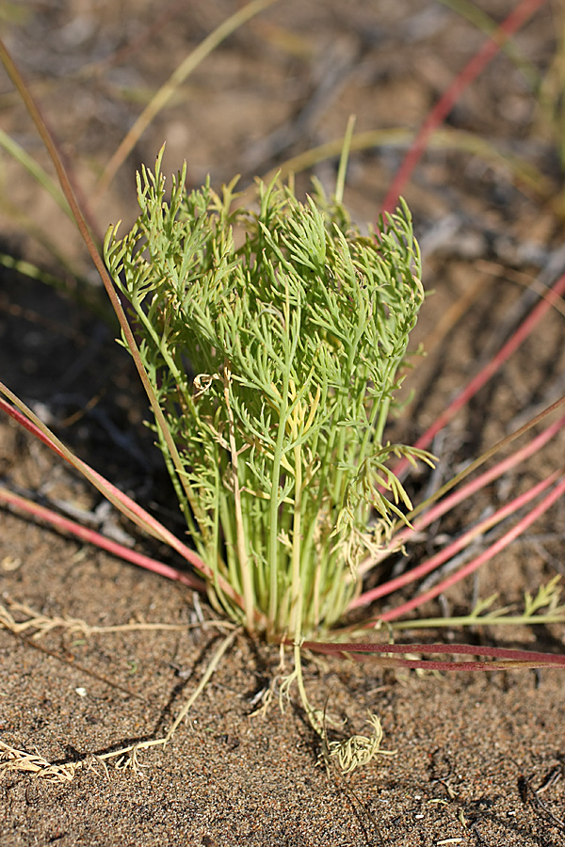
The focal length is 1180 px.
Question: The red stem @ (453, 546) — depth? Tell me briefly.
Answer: 28.1 cm from the camera.

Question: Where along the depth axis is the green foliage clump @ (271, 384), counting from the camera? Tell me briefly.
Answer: Maybe 22.9 cm.

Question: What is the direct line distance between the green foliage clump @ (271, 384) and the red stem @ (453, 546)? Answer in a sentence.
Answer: It's about 7.7 cm.

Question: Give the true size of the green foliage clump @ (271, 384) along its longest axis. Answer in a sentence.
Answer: It measures roughly 9.3 cm.

